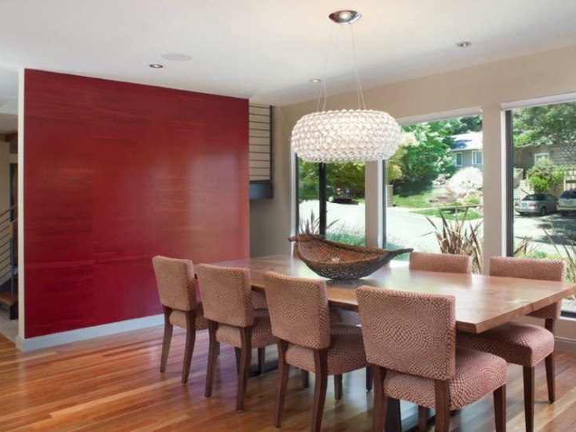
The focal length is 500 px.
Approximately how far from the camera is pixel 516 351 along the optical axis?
2749mm

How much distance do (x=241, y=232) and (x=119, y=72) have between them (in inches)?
88.2

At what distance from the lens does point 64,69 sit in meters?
4.52

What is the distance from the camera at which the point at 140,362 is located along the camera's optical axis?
4.06 m

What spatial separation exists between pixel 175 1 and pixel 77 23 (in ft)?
2.68

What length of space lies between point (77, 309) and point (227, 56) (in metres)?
2.73

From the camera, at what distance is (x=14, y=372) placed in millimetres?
3857

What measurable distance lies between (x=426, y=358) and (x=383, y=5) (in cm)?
212

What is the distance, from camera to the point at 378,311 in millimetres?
2216

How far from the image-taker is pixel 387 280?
3.13m

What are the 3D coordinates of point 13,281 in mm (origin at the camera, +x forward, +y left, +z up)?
(5793, 3139, -751)

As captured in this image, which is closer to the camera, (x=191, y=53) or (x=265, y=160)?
(x=191, y=53)

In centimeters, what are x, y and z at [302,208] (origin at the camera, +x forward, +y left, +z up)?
(655, -19, 10)

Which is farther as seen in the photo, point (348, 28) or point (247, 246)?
point (247, 246)

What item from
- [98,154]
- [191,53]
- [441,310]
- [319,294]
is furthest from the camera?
[98,154]

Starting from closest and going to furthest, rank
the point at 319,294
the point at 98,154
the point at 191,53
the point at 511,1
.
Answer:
the point at 319,294 < the point at 511,1 < the point at 191,53 < the point at 98,154

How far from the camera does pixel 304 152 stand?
3.47 m

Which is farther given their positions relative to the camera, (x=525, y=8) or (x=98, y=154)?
(x=98, y=154)

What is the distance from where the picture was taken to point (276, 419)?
281 centimetres

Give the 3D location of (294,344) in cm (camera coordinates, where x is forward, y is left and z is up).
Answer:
(277, -4, -71)

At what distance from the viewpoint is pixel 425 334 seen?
2090mm

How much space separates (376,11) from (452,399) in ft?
7.60

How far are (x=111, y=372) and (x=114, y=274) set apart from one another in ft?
4.57
